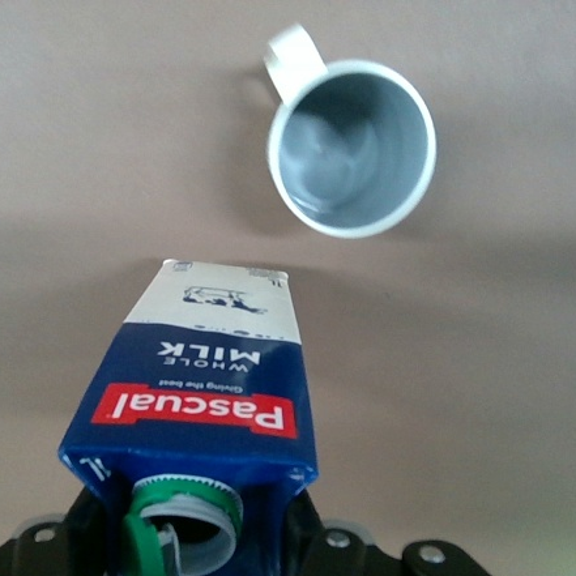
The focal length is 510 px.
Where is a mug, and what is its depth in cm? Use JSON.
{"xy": [354, 148], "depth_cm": 33.4}
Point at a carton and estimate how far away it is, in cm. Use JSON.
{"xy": [199, 419], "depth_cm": 14.0}
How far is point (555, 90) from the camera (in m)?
0.32
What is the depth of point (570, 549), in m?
0.44
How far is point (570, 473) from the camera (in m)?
0.42
